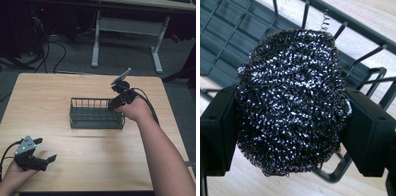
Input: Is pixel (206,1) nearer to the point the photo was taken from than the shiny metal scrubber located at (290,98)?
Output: no
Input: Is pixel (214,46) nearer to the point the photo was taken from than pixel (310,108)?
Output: no
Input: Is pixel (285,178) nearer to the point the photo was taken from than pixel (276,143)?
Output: no
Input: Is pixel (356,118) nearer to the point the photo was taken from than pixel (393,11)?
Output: yes
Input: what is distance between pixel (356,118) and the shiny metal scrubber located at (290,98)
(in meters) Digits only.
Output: 0.030
